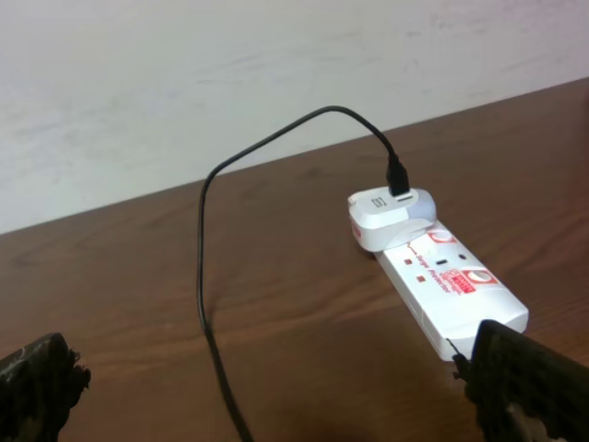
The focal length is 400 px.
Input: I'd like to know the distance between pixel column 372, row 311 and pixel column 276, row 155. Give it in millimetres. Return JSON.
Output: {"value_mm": 349}
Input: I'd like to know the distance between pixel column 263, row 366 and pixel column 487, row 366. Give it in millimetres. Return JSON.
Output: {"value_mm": 238}
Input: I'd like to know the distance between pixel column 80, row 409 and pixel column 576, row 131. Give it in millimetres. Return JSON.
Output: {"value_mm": 601}
